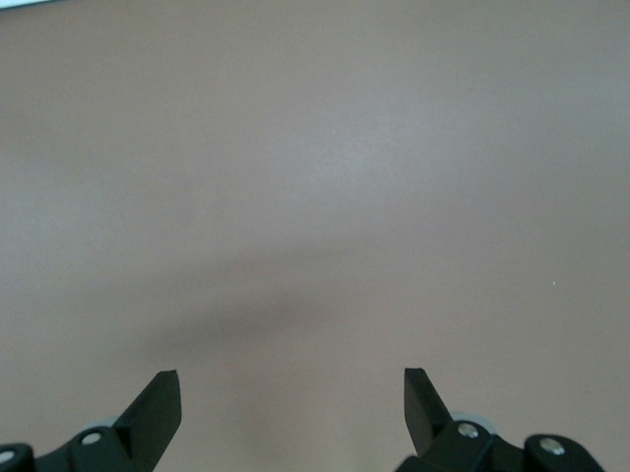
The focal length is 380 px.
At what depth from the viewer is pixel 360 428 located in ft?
2.179

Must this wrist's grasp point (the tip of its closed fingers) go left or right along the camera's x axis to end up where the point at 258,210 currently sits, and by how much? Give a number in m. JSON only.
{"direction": "left", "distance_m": 0.085}

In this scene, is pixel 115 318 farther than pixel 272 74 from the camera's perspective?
Yes

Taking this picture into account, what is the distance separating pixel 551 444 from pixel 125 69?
69.1 centimetres

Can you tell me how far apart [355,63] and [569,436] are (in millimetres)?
734

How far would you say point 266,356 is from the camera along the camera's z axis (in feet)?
2.130

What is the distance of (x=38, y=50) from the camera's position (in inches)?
23.21

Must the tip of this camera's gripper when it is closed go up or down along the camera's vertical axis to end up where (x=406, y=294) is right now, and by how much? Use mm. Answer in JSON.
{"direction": "down", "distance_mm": 35}

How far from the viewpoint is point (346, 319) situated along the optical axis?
2.102 feet

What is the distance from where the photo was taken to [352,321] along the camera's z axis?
641mm

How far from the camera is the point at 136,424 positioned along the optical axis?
0.115 m

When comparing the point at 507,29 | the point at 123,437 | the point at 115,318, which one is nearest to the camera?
the point at 123,437

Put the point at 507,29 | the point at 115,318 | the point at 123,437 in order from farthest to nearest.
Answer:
the point at 115,318 > the point at 507,29 > the point at 123,437

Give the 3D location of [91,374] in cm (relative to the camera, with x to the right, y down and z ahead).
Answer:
(-39.2, 23.7, 65.3)

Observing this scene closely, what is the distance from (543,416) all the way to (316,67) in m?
0.706

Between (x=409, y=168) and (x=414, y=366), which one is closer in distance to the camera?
(x=409, y=168)

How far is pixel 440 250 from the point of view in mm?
626

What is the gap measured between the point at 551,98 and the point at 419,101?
20.9 cm

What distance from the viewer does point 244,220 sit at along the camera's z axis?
0.622m

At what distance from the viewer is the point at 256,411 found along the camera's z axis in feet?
2.169

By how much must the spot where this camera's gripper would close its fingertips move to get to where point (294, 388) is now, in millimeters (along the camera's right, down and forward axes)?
(-28, 202, 492)

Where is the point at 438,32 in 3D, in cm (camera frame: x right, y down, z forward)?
(18.7, -31.7, 58.5)

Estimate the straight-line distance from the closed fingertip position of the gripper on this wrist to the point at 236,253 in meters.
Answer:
0.482

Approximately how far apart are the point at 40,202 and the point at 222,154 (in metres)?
0.311

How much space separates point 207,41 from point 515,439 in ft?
2.770

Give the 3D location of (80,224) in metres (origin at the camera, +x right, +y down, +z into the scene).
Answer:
(-0.391, -0.021, 0.622)
